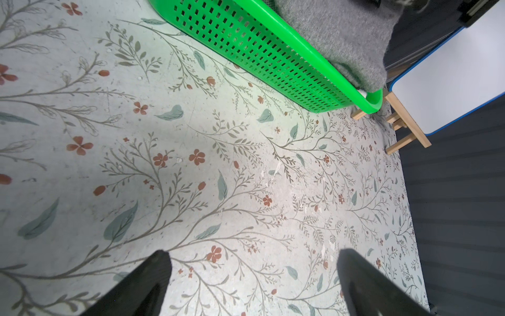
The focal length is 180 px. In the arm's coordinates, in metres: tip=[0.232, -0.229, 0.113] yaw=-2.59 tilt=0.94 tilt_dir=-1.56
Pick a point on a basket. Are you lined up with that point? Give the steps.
Basket: at (230, 25)
Going straight down, the gripper lands at: (193, 238)
Error right in the picture ≈ 0.001 m
Error up in the picture ≈ 0.196 m
Picture right, in the arm's axes = (cos(yaw), sin(yaw)) = (cos(-2.59), sin(-2.59)) = (-0.852, -0.524)
Picture up, in the arm's axes = (-sin(yaw), cos(yaw)) = (0.524, -0.852)
Move = error right × picture right + error up × picture up = 0.001 × (-0.852, -0.524) + 0.196 × (0.524, -0.852) = (0.102, -0.168) m
Goal = tip + move = (0.232, -0.229) + (0.102, -0.168) = (0.334, -0.397) m
Distance to move = √(0.102² + (-0.168)²) = 0.197 m
Lined up (within 0.02 m)? 0.197 ≥ 0.02, so no
